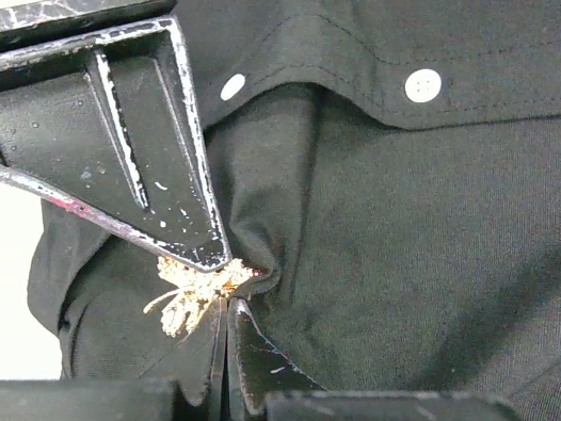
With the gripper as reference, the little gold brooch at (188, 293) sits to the left.
